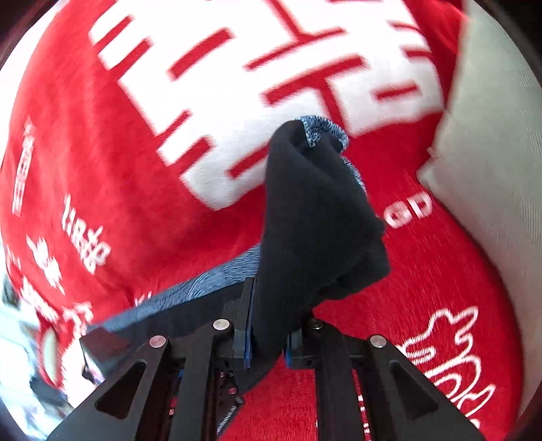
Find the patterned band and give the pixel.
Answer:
(189, 288)

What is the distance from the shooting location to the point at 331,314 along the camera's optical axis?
0.217 m

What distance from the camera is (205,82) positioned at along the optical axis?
184 mm

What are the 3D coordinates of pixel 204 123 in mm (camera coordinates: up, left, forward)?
(128, 79, 217)

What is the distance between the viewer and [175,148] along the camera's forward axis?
9.18 inches

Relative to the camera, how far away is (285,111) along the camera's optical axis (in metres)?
0.215

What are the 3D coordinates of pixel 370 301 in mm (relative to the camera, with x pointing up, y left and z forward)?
(-79, -111, 205)

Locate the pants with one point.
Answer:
(315,220)

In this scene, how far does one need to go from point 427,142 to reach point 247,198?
30.2 cm

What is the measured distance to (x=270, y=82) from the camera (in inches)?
7.51

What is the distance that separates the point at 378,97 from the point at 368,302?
0.252 metres

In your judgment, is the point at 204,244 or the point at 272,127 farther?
the point at 204,244

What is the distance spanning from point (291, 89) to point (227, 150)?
10.9cm

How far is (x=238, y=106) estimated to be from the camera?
20.8 cm

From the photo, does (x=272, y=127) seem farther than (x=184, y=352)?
Yes

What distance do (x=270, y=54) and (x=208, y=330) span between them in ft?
0.825

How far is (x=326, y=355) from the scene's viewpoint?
0.202ft

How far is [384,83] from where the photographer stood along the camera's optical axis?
0.187 meters

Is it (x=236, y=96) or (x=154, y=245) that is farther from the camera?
(x=154, y=245)
